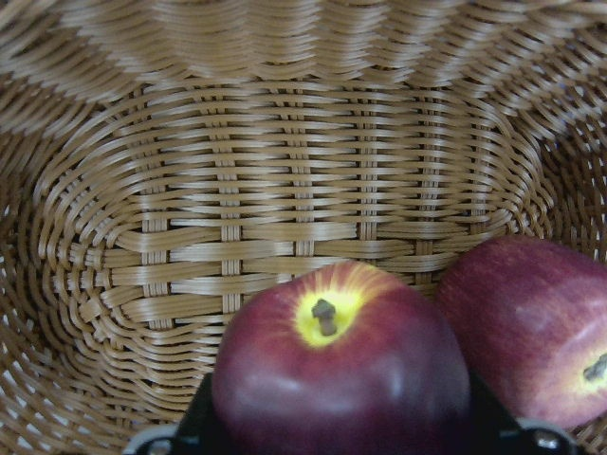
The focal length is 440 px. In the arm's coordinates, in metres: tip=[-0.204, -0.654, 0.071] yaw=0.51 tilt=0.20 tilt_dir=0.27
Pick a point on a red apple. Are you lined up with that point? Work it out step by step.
Red apple: at (363, 376)
Spot straight below the gripper: (305, 323)
Error right in the picture: about -0.004 m
Error up in the picture: about 0.026 m, ignoring height (the point only appears below the landing spot because of the viewpoint)
Picture right, in the arm's axes = (cos(yaw), sin(yaw)) = (cos(0.51), sin(0.51)) = (0.873, 0.488)
Picture up, in the arm's axes = (-sin(yaw), cos(yaw)) = (-0.488, 0.873)
Move = error right * picture right + error up * picture up = -0.004 * (0.873, 0.488) + 0.026 * (-0.488, 0.873) = (-0.016, 0.021) m
Goal = tip + move = (-0.204, -0.654) + (-0.016, 0.021) = (-0.220, -0.633) m
Distance to move = sqrt((-0.016)^2 + 0.021^2) = 0.026 m
Lined up (within 0.02 m)? 0.026 >= 0.02, so no
